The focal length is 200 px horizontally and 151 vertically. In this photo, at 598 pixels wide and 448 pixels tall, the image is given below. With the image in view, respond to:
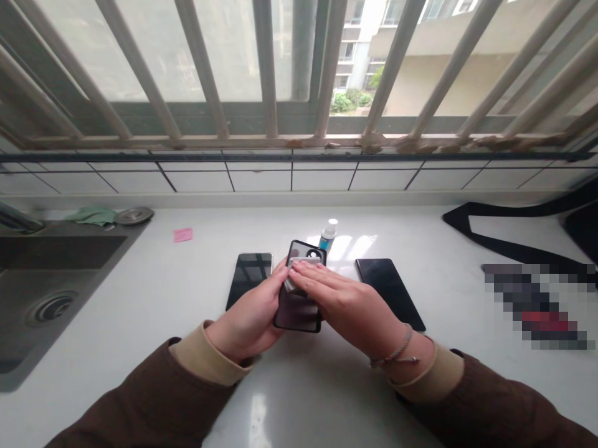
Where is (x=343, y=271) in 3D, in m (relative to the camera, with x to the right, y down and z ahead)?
(0.089, 0.128, 0.407)

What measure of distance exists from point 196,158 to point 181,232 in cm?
22.5

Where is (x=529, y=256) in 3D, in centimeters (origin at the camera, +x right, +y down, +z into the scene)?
(48.4, 9.1, 45.1)

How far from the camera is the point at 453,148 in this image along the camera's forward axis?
44.4 cm

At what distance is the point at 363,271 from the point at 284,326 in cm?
20.5

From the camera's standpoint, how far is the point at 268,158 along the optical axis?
43.4 cm

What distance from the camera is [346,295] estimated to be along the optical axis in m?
0.23

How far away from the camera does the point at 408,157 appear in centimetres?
46.1

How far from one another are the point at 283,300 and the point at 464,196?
0.59m

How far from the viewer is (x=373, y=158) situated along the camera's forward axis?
45.1 centimetres

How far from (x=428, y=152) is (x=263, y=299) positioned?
499 mm

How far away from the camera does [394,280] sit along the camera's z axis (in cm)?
37.7

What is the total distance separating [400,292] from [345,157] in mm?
372

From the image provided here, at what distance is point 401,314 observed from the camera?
0.33 meters

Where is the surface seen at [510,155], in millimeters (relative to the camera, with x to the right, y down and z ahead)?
(458, -199, 466)

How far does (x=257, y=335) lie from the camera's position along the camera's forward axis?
223mm

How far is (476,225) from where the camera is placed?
0.48m

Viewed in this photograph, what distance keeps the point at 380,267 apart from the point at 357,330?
201 millimetres
